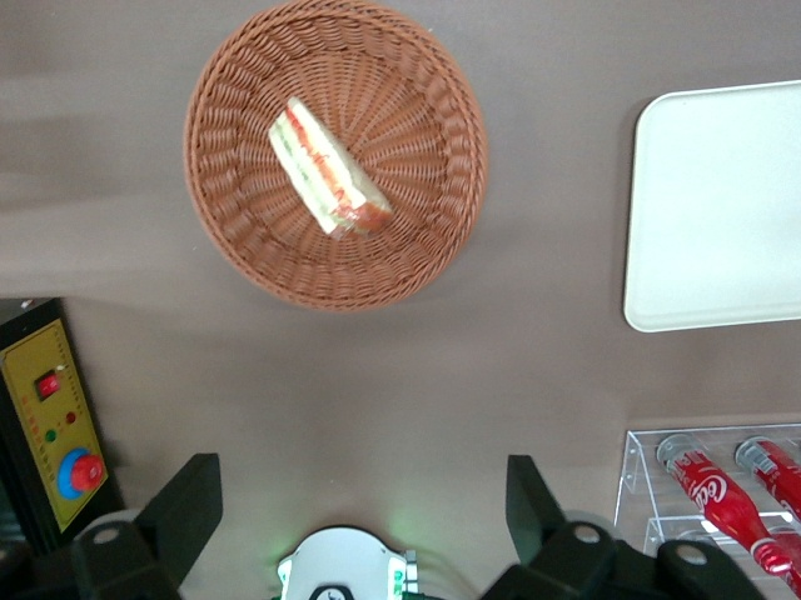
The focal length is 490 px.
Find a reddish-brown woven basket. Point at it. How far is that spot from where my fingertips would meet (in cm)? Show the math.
Where the fingertips would meet: pixel (367, 462), depth ≈ 16.3 cm
Reddish-brown woven basket: pixel (377, 78), depth ≈ 47.5 cm
Forward = object depth - fingertip depth = 47.5 - 16.3 = 31.2 cm
Right of the fingertips ≈ -1.4 cm
Down from the fingertips ≈ -27.7 cm
Distance = √(forward² + right² + down²) = √(31.2² + (-1.4)² + (-27.7)²) = 41.7 cm
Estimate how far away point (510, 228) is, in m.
0.543
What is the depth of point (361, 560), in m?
0.645
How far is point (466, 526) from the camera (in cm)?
69.7
